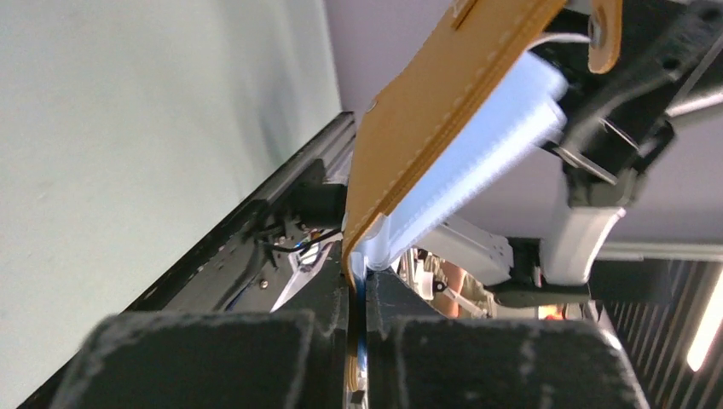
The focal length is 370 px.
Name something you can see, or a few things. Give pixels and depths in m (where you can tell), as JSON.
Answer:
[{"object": "dark rail", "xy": [253, 229], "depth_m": 0.406}, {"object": "card holder", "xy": [427, 112]}, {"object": "pale green counter", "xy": [129, 128], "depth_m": 0.261}]

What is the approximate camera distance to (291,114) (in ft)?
1.65

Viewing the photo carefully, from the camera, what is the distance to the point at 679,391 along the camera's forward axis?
11.163 feet

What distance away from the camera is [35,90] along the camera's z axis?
0.20 m

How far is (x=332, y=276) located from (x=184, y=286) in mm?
258

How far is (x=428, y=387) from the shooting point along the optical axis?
3.0cm

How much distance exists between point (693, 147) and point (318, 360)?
2.681ft

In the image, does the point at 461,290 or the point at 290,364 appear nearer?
the point at 290,364

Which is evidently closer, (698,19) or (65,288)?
(698,19)

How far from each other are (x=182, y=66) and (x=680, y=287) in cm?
439.8

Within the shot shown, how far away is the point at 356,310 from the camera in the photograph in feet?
0.31

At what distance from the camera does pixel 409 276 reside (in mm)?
1434

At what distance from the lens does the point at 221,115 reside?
0.36 metres

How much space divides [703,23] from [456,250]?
1.123ft

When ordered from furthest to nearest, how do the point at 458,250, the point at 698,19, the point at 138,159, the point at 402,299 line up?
the point at 458,250 > the point at 138,159 > the point at 698,19 > the point at 402,299

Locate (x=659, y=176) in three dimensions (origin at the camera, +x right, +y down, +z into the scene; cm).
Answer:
(54.0, -5.2, 66.4)

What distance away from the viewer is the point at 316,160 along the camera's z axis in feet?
1.87

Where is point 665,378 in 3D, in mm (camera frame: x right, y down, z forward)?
(2962, 1711, 3574)
